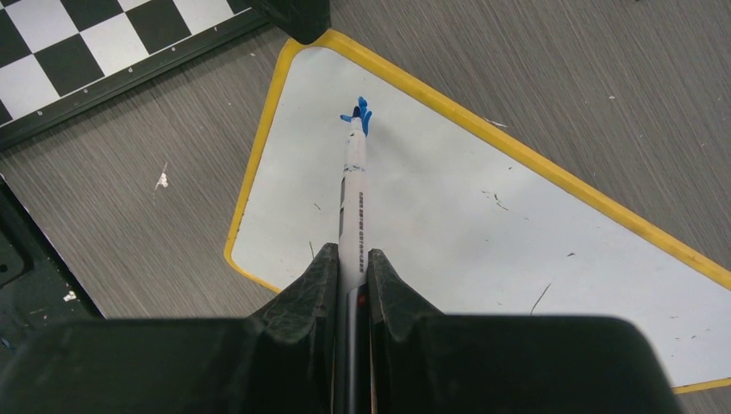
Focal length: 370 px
nearer the camera? point (264,203) or point (117,78)
A) point (264,203)
B) point (117,78)
A) point (264,203)

Tell me the distance between the camera and point (630,285).
A) 119 mm
B) 178 mm
B) 178 mm

Measure point (264,203) to point (117,78), straight line.
A) 364 mm
B) 168 mm
B) 168 mm

Work out how far point (630,285) is from point (465,195).
A) 94 mm
B) 184 mm
C) 362 mm
D) 712 mm
A) 94 mm

